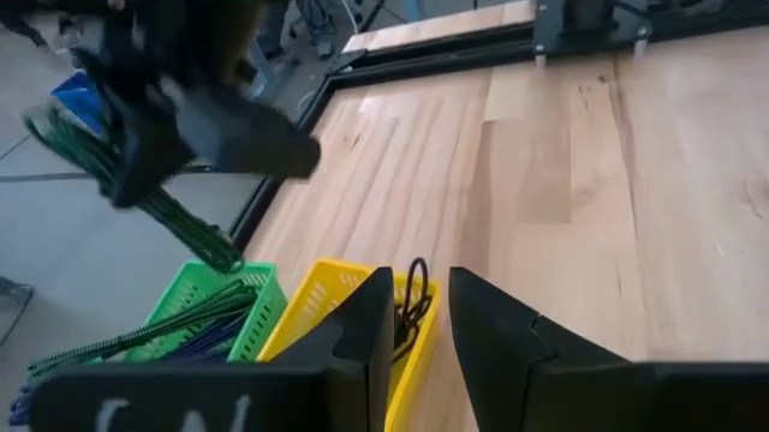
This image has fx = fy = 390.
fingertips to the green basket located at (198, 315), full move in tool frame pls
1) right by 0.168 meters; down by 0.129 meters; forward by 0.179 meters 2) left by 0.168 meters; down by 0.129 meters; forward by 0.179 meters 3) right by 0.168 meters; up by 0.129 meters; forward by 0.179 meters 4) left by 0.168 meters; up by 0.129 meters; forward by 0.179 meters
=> 2
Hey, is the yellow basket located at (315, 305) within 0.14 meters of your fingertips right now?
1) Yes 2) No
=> 2
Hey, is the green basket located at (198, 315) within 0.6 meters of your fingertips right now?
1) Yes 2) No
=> 1
